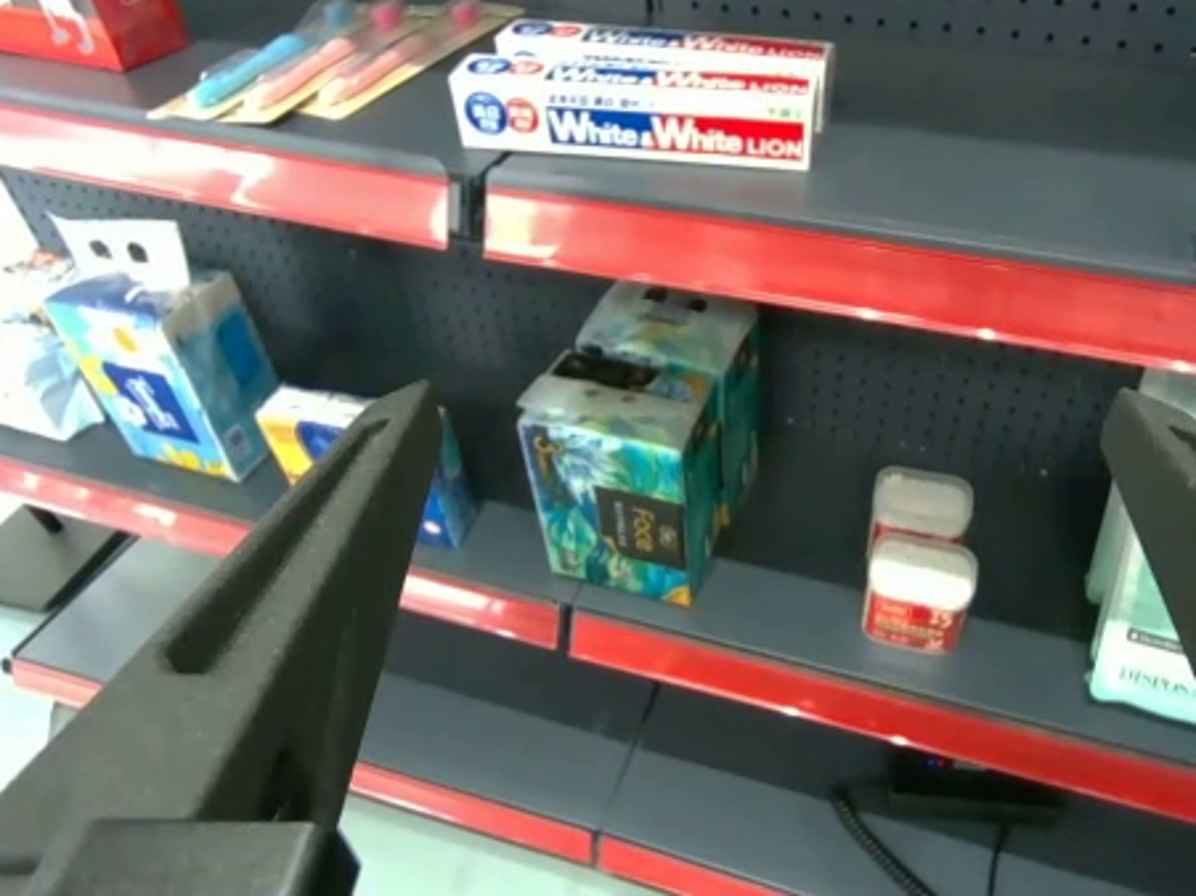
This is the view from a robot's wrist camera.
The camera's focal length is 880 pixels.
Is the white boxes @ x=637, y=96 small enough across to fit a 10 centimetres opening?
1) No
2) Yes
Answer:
2
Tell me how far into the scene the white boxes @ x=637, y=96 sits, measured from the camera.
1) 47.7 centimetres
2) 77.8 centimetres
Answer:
1
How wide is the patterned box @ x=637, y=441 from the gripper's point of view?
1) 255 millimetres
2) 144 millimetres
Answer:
2
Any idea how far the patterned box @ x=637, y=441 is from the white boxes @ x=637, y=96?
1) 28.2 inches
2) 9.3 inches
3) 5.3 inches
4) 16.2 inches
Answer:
2
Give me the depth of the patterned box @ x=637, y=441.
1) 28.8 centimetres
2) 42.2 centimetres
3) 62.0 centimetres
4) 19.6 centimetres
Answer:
3
